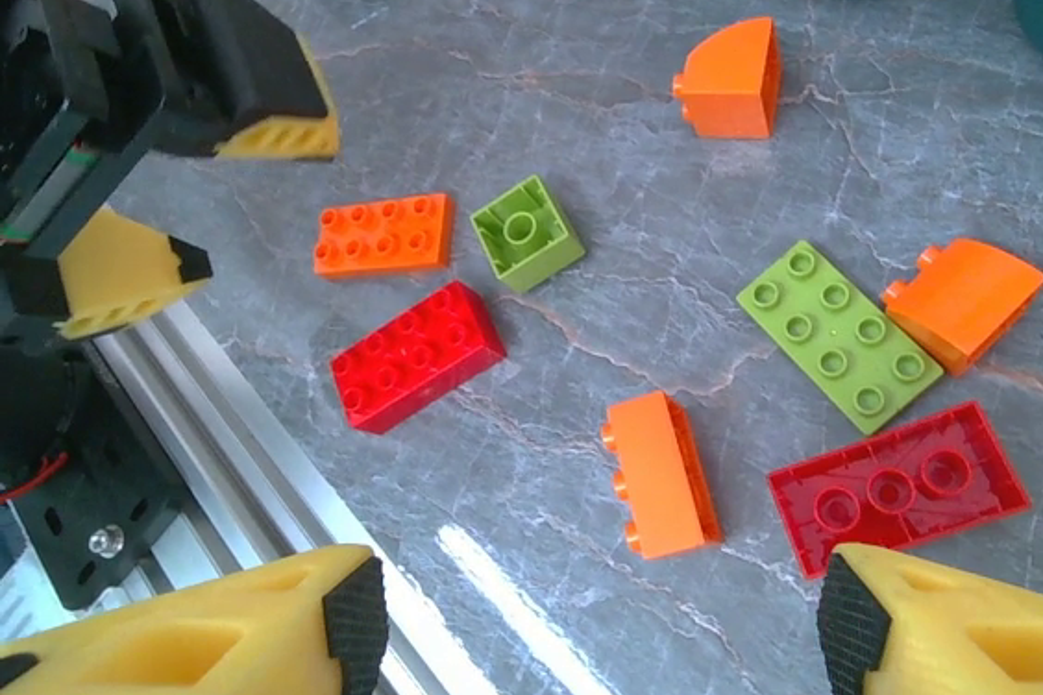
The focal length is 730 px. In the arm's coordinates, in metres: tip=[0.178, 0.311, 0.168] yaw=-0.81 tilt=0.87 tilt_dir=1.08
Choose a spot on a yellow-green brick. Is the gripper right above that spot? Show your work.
Yellow-green brick: pixel (840, 339)
Going straight down, the gripper lands at: (769, 576)
Offset right in the picture: about 0.030 m
Offset up in the picture: about 0.072 m
Picture right, in the arm's axes = (cos(yaw), sin(yaw)) = (cos(-0.81), sin(-0.81)) = (0.689, -0.724)
Picture up, in the arm's axes = (-sin(yaw), cos(yaw)) = (0.724, 0.689)
Move = offset right * picture right + offset up * picture up = 0.030 * (0.689, -0.724) + 0.072 * (0.724, 0.689) = (0.073, 0.028) m
Target = tip + move = (0.178, 0.311) + (0.073, 0.028) = (0.251, 0.339) m
Distance to move = sqrt(0.073^2 + 0.028^2) = 0.078 m
Lined up (within 0.02 m)? 0.078 >= 0.02, so no
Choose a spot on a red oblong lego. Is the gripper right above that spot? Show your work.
Red oblong lego: pixel (934, 477)
Going straight down, the gripper lands at: (769, 576)
Offset right in the picture: about 0.051 m
Offset up in the picture: about 0.026 m
Picture right, in the arm's axes = (cos(yaw), sin(yaw)) = (cos(-0.81), sin(-0.81)) = (0.689, -0.724)
Picture up, in the arm's axes = (-sin(yaw), cos(yaw)) = (0.724, 0.689)
Move = offset right * picture right + offset up * picture up = 0.051 * (0.689, -0.724) + 0.026 * (0.724, 0.689) = (0.054, -0.019) m
Target = tip + move = (0.178, 0.311) + (0.054, -0.019) = (0.232, 0.292) m
Distance to move = sqrt(0.054^2 + (-0.019)^2) = 0.057 m
Lined up (within 0.02 m)? 0.057 >= 0.02, so no
